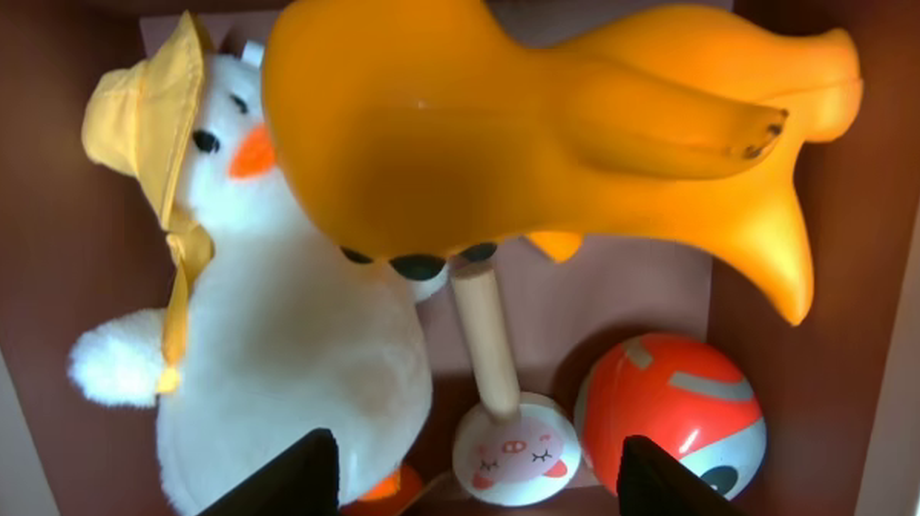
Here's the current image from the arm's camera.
Q1. Which way should the gripper move sideways to bump into the yellow hat at (149,118), right or left, from the camera's view?
[a] right
[b] left
A1. b

Q2. First claim: the yellow hat at (149,118) is not nearer the camera than the stick at (486,340). Second claim: the stick at (486,340) is not nearer the camera than the yellow hat at (149,118). Which is mistaken, the second claim or the first claim?
[a] the second claim
[b] the first claim
A2. b

Q3. If an outpainting tool extended the scene outward past the yellow hat at (149,118), away from the stick at (486,340), which border would grow, right or left?
[a] right
[b] left
A3. b

Q4. To move the orange rubber duck at (496,124) onto the spot of the red-orange ball at (673,406) by the shortest path, which way does it go in the image, right or left?
[a] right
[b] left
A4. a

Q5. For an observer way out past the orange rubber duck at (496,124) and the stick at (486,340), facing the camera, which would be the foreground object, the orange rubber duck at (496,124) or the stick at (486,340)?
[a] the stick
[b] the orange rubber duck
A5. a

Q6. Suppose the right side of the image were blacked out. Would the red-orange ball at (673,406) be hidden?
[a] yes
[b] no
A6. a

